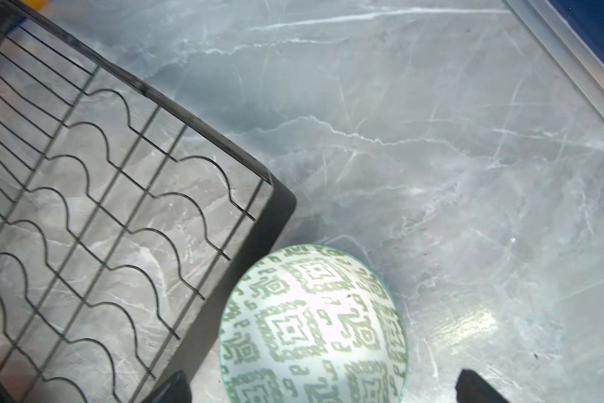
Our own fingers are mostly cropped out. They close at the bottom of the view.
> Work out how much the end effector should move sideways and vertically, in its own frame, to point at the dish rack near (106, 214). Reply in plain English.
Aligning the claw with the dish rack near (106, 214) in the gripper's frame takes 219 mm left and 26 mm down.
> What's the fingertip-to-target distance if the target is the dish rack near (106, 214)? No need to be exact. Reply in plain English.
The distance from the fingertips to the dish rack is 291 mm.
